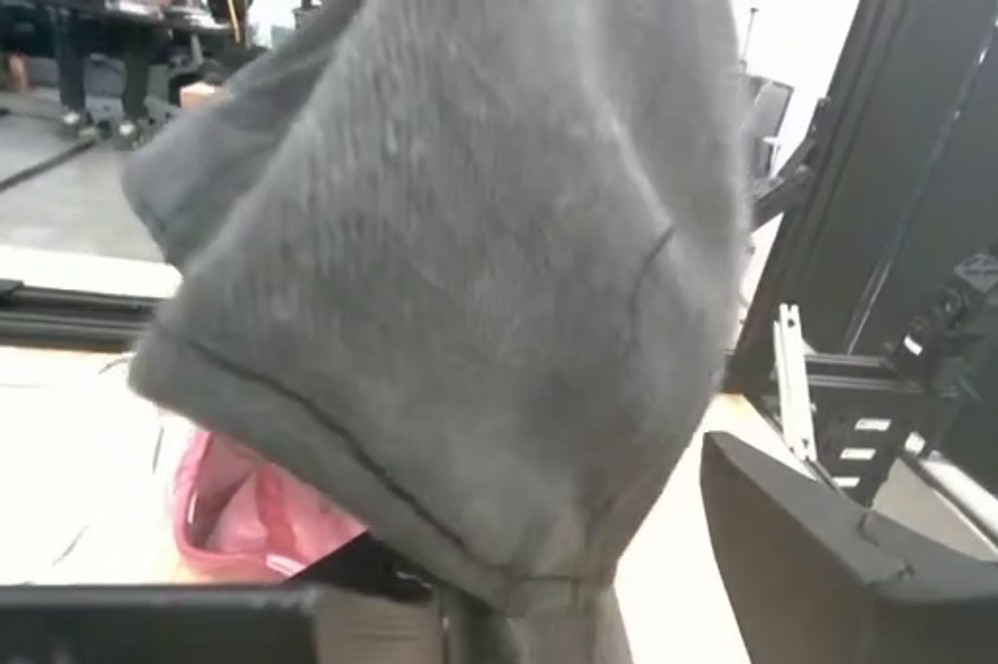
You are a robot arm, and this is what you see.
### distance camera the grey cloth @ (x=441, y=211)
[A] 123 mm
[B] 223 mm
[C] 68 mm
[D] 38 mm
[C]

### Relative to my gripper, is the grey cloth @ (x=441, y=211) on the left or the right?
[A] left
[B] right
[A]

### Looking through the gripper camera, what's the vertical distance between the gripper's aim line and the grey cloth @ (x=441, y=211)?
[A] down: 47 mm
[B] up: 47 mm
[B]

